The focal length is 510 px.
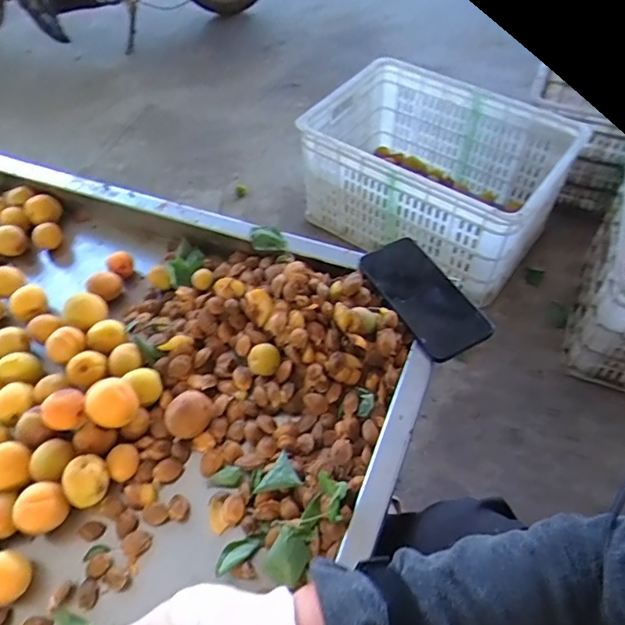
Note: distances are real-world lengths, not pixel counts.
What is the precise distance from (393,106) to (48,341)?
1.129 metres

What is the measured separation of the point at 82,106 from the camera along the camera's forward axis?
166.5 centimetres

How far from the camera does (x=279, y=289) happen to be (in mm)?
593

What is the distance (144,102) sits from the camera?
165.1 cm

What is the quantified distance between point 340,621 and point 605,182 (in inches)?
52.70

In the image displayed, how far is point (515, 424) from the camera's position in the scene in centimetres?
98.3

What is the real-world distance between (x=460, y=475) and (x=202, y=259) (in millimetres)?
587

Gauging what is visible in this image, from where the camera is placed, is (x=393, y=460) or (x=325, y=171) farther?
(x=325, y=171)

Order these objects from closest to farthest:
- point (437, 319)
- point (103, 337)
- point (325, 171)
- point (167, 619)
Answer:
1. point (167, 619)
2. point (103, 337)
3. point (437, 319)
4. point (325, 171)

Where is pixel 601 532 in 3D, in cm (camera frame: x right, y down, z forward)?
(18.9, 14.4, 33.3)

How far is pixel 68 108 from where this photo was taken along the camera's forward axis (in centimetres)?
168.1

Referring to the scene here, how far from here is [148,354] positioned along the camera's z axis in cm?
58.8

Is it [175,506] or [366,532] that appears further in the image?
[175,506]

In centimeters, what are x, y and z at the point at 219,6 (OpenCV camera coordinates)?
(-35.9, -118.4, 197.1)

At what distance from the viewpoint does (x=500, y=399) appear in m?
1.017

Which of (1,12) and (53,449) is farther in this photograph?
(1,12)

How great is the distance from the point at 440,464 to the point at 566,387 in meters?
0.335

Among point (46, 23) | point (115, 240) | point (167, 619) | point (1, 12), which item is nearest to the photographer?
point (167, 619)

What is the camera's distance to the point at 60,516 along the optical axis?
48.5cm

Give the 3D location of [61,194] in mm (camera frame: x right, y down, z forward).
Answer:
(-372, -175, 754)

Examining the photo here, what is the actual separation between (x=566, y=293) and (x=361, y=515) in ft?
3.111

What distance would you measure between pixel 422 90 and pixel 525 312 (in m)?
0.633

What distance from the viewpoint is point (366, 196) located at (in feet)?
3.778
